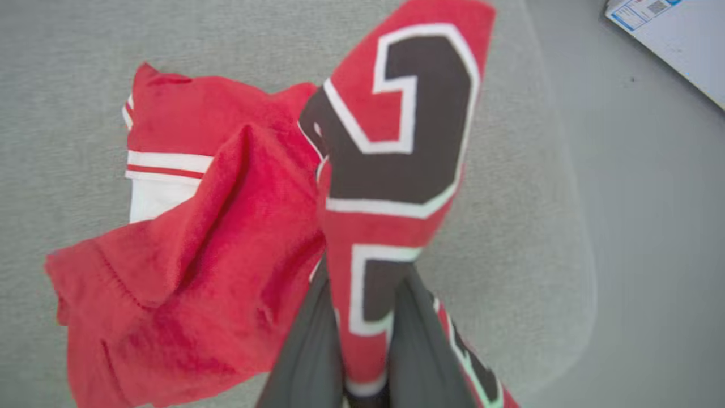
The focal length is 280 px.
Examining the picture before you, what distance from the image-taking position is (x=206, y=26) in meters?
0.17

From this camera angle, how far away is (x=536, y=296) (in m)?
0.20

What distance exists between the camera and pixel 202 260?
157 millimetres

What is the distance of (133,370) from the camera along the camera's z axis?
14.8 cm

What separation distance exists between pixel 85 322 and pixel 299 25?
0.22 meters

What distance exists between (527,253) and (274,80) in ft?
0.69

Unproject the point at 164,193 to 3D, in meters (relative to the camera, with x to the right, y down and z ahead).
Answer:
(-0.114, -0.004, 0.158)

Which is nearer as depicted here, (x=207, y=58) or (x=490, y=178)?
(x=207, y=58)

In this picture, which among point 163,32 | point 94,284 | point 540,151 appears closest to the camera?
point 94,284

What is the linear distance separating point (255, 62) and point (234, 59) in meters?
0.01

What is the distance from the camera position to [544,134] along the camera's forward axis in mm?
210

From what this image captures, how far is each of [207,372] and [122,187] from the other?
0.385ft

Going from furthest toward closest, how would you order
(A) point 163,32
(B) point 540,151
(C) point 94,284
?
(B) point 540,151 → (A) point 163,32 → (C) point 94,284

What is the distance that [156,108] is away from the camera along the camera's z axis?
15.8 cm

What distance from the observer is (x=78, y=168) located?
15.5 centimetres

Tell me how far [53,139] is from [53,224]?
50 millimetres

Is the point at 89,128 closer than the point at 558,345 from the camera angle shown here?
Yes

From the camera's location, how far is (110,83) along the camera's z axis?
163mm

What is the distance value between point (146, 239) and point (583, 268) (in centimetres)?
29.3

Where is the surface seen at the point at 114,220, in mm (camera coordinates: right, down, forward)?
(-142, 11, 155)

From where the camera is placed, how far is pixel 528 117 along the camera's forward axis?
0.686 ft

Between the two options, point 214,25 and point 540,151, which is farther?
point 540,151

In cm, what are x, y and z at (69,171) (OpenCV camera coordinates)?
(-17.0, -1.7, 15.4)
